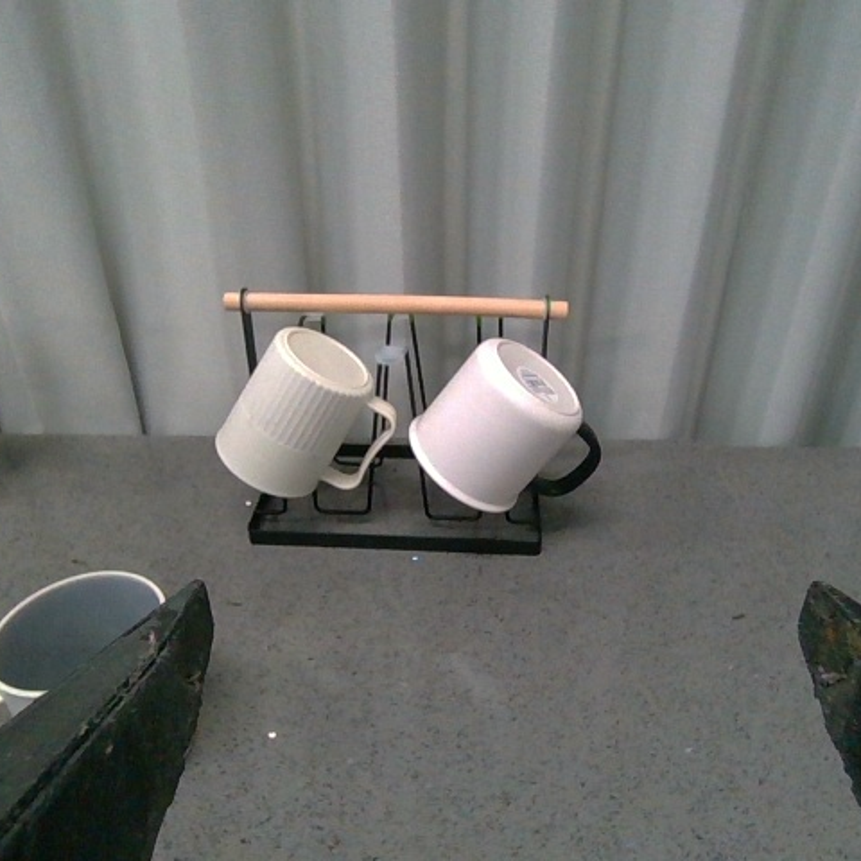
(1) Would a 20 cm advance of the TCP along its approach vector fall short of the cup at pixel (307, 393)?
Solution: Yes
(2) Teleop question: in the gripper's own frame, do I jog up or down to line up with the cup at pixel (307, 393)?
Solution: Down
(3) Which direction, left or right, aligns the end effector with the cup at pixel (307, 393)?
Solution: left
